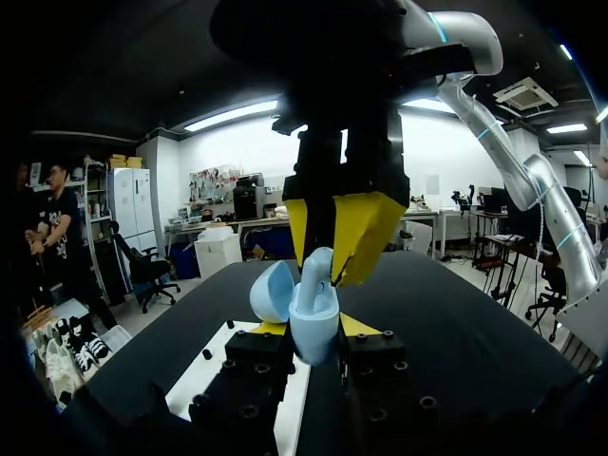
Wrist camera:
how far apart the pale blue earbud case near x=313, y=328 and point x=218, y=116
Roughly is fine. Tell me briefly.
About 3.4 meters.
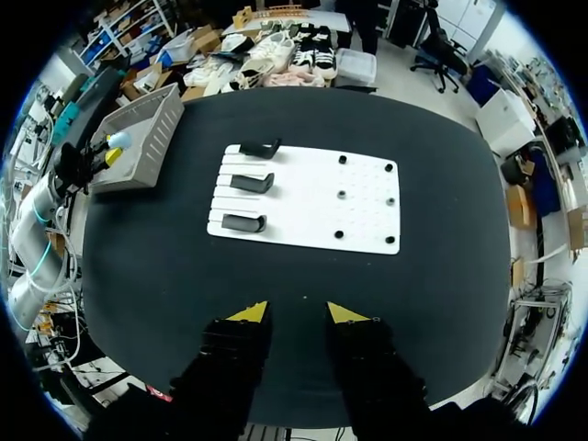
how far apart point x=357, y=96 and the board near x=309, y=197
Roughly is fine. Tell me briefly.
About 0.3 meters.
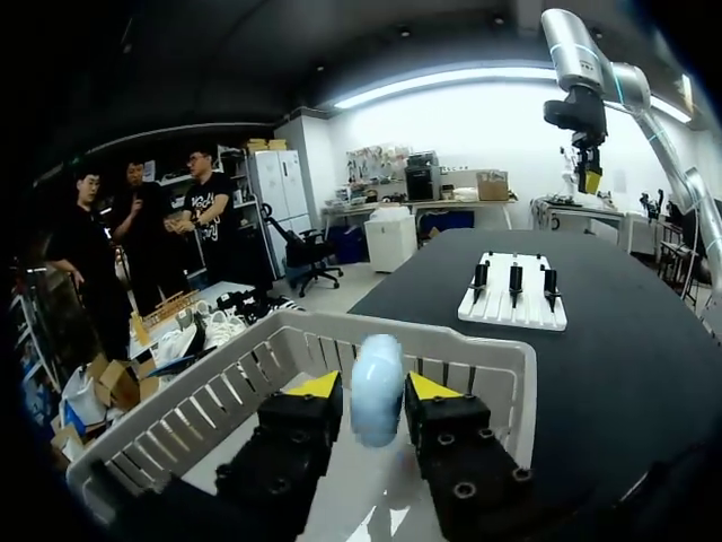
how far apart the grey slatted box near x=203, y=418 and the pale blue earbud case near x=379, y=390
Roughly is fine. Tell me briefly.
About 0.2 meters.
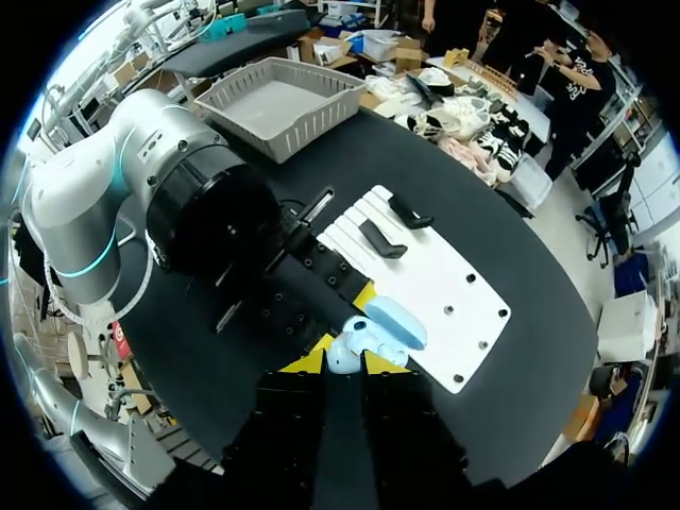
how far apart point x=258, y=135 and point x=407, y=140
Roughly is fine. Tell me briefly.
About 0.3 meters.
